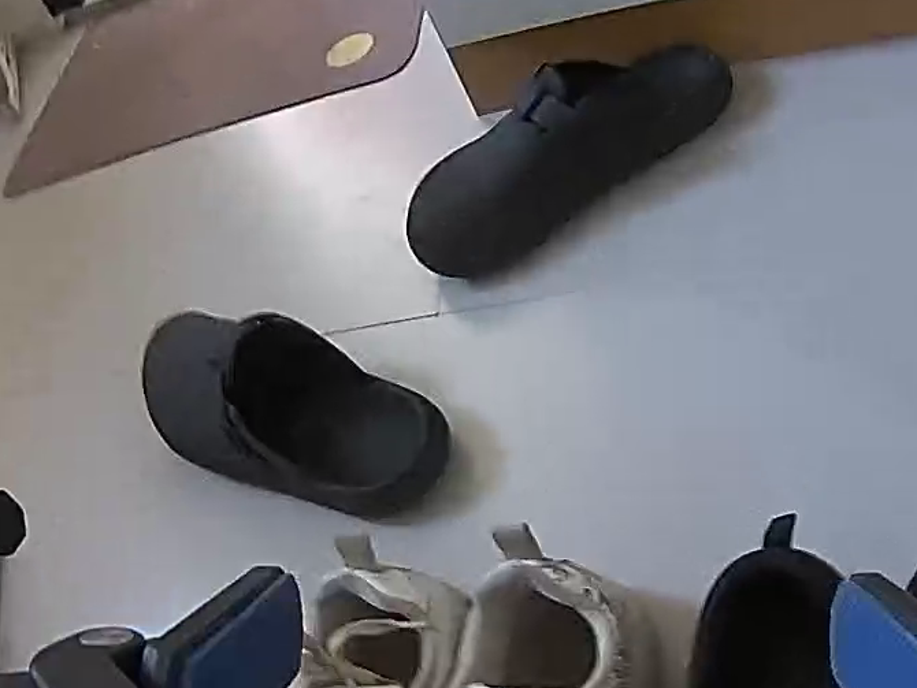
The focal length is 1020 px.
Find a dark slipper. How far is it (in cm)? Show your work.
Pixel: (270, 404)
Edge pixels: (270, 489), (317, 335)
Span in pixels = √((317 - 270)² + (489 - 335)²) = 161 px
True span ≈ 11.7 cm
Distance from the camera = focal length · true span / span in pixels = 1020 · 11.7 / 161 = 74.1 cm
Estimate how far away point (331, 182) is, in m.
0.936
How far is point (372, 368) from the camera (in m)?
0.782
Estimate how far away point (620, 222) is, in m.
0.798
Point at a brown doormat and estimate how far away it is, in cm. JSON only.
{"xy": [293, 22], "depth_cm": 114.5}
